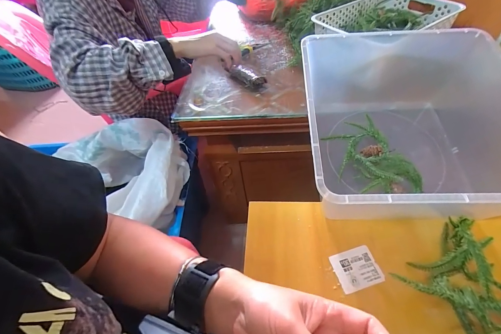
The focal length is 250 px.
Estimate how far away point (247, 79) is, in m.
0.60
